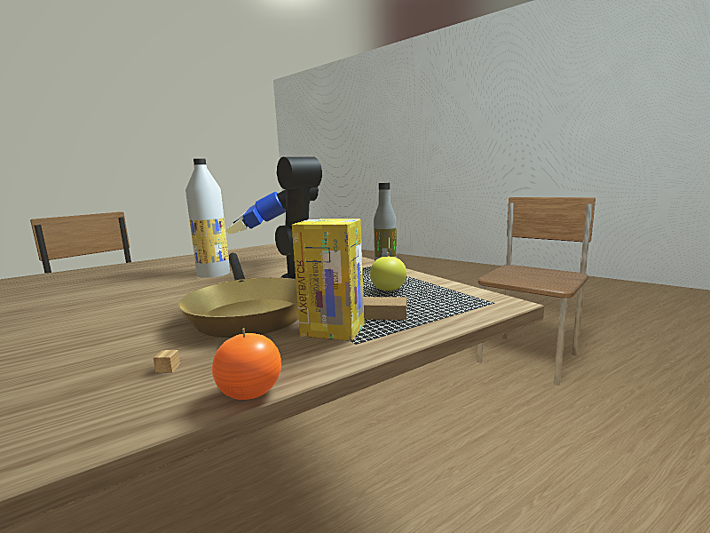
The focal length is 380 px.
Work out how far the box at [385, 308] is from the camera's viewpoint. Use centimeters. Answer in a sentence.
Answer: Along the camera's viewing axis, the box at [385, 308] is 67.1 cm out.
Report the depth value at the cube at [166, 361]. Use centimeters. Answer in a sentence.
Answer: The cube at [166, 361] has a depth from the camera of 51.3 cm.
I want to know how far the pan at [242, 303] is from the camera. Use centimeters. Answer in a sentence.
Answer: In camera coordinates, the pan at [242, 303] has a depth of 78.8 cm.
Point [48, 363] — depth? Use centimeters. Answer in a sentence.
Answer: In this image, the depth of point [48, 363] is roughly 55.8 cm.
closer one? the bottle at [207, 223] / point [309, 378]
Answer in a sentence.
Answer: For the bottle at [207, 223] versus point [309, 378], closer to the camera is point [309, 378].
